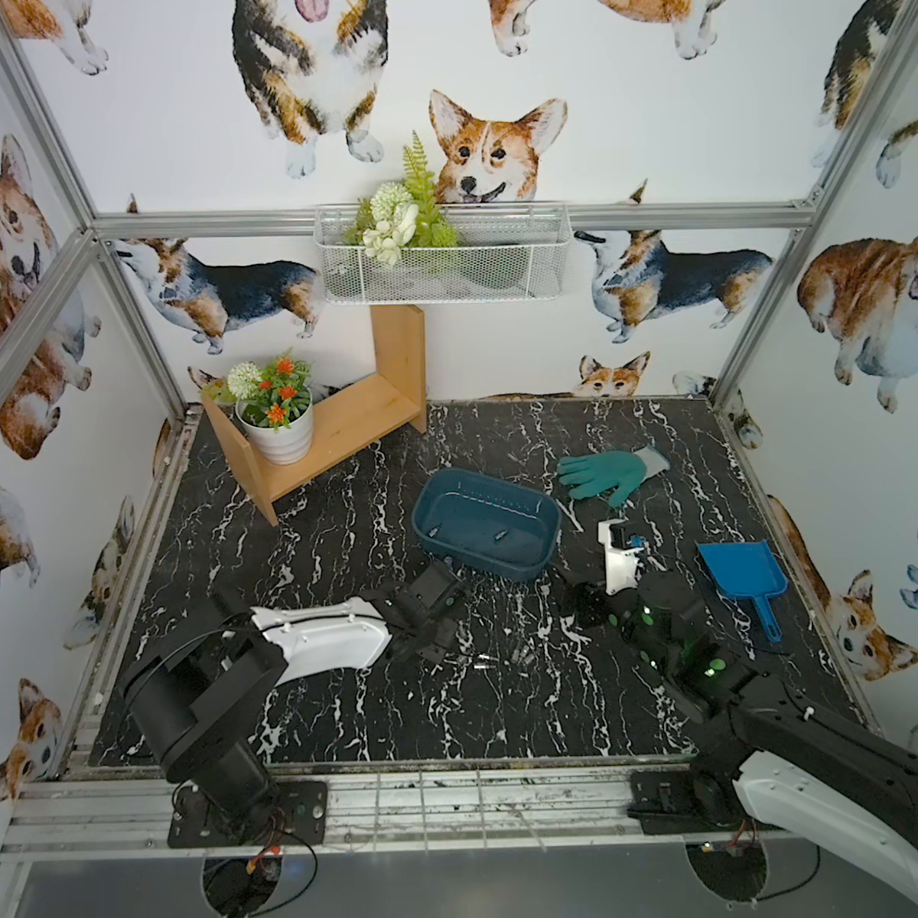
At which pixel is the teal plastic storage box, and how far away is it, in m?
(489, 525), 1.053 m
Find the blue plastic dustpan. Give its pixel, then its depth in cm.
(742, 570), 97.8 cm
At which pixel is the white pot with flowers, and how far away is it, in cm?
(274, 404), 94.1 cm
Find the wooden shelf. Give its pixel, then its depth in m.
(349, 421), 1.138 m
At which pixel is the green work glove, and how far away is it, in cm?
(587, 476), 109.8 cm
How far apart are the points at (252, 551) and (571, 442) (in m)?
0.659
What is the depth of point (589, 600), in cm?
73.0
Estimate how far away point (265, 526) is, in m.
1.051
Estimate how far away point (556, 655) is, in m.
0.891
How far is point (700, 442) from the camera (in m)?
1.174
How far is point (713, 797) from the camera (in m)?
0.657
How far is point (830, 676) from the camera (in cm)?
87.1
